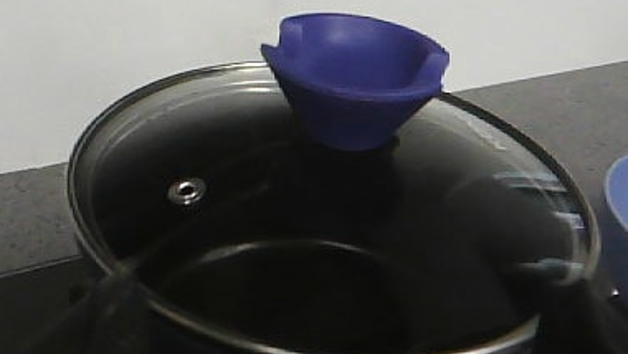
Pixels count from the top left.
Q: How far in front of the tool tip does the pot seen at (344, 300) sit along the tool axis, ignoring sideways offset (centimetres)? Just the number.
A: 8.3
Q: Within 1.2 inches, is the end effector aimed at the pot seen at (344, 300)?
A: No.
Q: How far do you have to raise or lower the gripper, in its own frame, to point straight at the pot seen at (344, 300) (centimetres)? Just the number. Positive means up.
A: -5.0
